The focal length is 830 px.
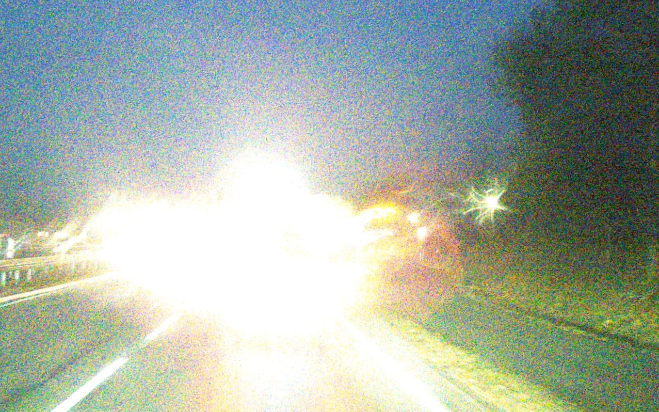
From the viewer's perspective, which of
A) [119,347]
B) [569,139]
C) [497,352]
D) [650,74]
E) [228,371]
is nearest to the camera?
[228,371]

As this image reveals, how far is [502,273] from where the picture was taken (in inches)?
1265

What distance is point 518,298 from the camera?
895 inches

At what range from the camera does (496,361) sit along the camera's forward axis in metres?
10.1

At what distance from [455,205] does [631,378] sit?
60.7 m

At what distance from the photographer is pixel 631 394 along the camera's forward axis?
312 inches

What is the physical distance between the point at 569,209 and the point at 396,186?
137 ft

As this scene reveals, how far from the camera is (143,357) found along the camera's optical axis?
1074cm

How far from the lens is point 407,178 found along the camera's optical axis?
230 feet

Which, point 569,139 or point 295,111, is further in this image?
point 295,111

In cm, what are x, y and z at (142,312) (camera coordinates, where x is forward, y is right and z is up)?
(1673, -382, -205)

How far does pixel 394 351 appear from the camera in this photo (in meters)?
11.6

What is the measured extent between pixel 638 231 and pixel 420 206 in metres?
52.2

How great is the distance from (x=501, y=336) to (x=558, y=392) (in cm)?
439

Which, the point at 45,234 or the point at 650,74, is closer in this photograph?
the point at 650,74

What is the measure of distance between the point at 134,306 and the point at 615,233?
12090 millimetres

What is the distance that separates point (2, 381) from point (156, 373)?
1684 millimetres

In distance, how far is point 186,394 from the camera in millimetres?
8146

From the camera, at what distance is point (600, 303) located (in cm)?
1764

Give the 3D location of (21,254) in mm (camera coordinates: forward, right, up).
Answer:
(21557, -8154, -1226)

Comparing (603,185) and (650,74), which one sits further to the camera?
(603,185)

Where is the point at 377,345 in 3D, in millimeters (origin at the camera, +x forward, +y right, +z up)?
(12384, 712, -1970)

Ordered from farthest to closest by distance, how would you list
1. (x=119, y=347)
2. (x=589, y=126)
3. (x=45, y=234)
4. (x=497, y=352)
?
1. (x=589, y=126)
2. (x=45, y=234)
3. (x=119, y=347)
4. (x=497, y=352)
